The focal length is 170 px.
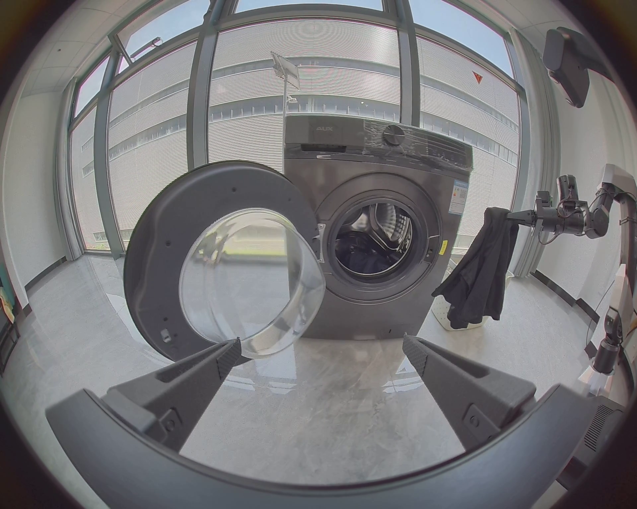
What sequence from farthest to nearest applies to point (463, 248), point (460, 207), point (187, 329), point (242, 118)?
point (463, 248) → point (242, 118) → point (460, 207) → point (187, 329)

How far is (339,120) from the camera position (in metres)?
0.38

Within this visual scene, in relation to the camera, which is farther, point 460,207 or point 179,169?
point 179,169

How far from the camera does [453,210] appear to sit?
0.46 metres

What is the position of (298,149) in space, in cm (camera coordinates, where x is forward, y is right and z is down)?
(41.8, -5.2, -27.9)

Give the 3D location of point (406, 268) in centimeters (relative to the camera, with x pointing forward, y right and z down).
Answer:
(56.8, 31.1, 4.9)

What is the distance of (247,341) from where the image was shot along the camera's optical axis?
0.33 meters

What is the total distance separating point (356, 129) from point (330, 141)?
78mm

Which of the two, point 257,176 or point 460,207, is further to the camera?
point 460,207

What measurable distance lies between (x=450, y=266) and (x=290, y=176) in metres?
0.84

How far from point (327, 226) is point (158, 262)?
42.4 cm

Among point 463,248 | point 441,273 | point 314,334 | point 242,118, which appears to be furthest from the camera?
point 463,248

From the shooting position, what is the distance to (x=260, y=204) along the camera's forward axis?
0.995 ft

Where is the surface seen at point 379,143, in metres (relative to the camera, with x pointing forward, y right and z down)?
(0.394, 0.162, -0.294)

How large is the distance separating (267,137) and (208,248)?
113.4cm

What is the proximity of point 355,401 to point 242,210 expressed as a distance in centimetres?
67.7

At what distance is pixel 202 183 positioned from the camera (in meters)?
0.21

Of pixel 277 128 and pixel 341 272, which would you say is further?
pixel 277 128

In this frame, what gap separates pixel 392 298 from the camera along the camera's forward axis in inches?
24.23

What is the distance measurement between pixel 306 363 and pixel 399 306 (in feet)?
1.43

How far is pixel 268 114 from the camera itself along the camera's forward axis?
955 mm

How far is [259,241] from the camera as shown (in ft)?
1.02

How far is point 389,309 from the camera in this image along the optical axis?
0.64m
